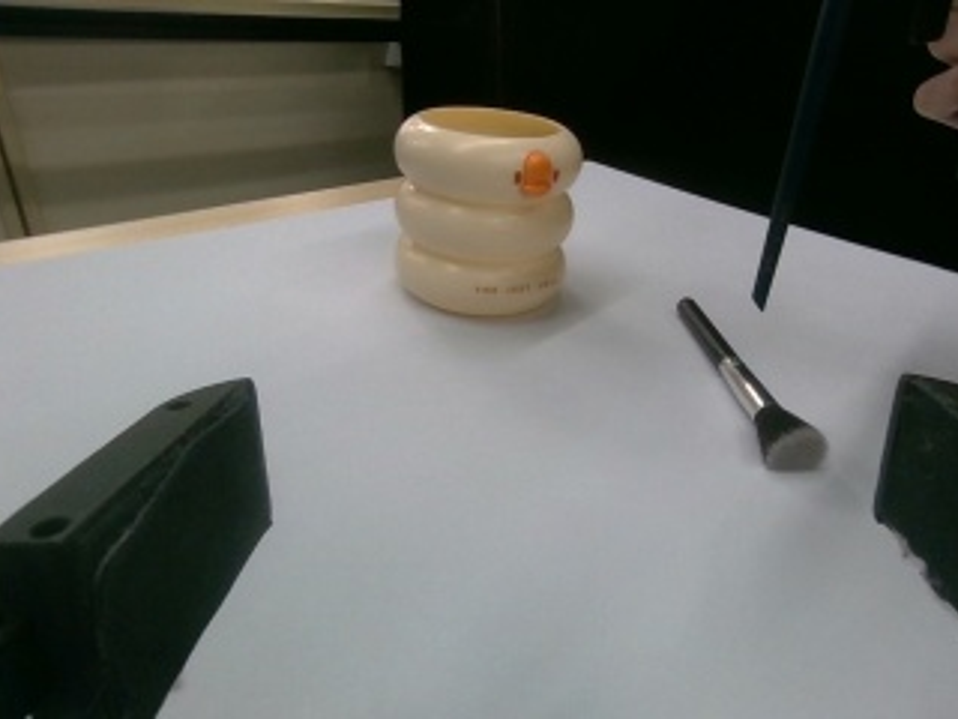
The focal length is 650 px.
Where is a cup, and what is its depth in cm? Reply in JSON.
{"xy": [489, 160], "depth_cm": 31.6}
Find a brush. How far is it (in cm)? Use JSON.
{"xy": [794, 444], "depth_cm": 26.8}
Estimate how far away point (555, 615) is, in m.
0.199
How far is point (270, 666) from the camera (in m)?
0.176
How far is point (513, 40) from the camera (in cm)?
141.7
